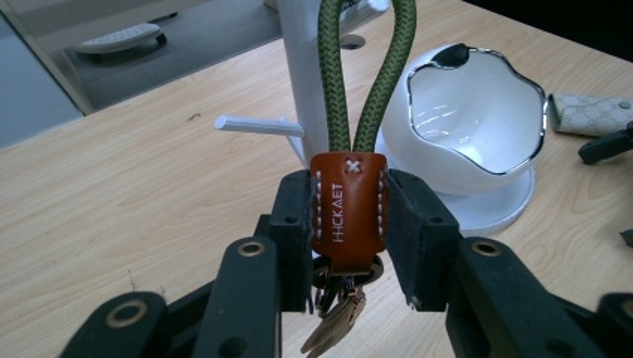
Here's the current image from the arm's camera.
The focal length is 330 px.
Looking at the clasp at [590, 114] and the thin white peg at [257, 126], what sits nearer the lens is the thin white peg.
